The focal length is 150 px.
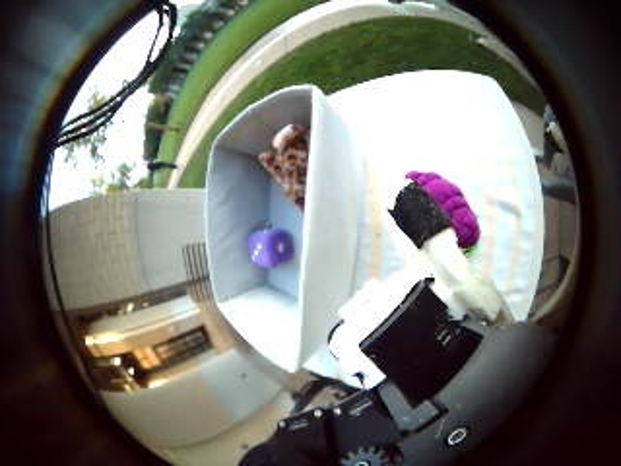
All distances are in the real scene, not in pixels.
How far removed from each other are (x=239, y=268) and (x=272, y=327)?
14.6 centimetres

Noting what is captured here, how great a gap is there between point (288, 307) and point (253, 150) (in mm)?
333

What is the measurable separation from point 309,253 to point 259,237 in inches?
7.32

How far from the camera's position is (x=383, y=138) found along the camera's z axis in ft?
0.666

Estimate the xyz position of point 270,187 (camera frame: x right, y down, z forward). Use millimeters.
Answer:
(-92, -100, 339)

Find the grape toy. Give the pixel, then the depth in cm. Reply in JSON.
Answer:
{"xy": [443, 200], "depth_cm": 12.7}

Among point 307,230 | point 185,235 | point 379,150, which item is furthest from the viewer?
point 185,235

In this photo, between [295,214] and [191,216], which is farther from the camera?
[191,216]

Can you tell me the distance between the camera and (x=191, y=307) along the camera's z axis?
4.334 metres

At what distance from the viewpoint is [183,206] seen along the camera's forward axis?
3.379 ft

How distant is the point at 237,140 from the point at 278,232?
0.610ft

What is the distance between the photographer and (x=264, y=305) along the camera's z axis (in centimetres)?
28.9

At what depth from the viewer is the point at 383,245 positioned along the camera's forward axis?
223mm

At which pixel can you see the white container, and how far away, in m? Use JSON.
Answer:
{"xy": [330, 214], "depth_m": 0.138}

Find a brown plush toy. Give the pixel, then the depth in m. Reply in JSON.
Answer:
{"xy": [288, 160], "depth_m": 0.169}

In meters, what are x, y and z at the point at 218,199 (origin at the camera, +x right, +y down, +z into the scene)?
(-0.173, -0.058, 0.251)

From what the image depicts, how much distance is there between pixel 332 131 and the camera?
120 mm

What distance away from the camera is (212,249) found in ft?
0.842

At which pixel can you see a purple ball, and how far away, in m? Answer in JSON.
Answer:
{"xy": [268, 247], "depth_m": 0.267}

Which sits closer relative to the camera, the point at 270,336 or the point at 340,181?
the point at 340,181

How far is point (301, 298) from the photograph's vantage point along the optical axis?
0.119 m
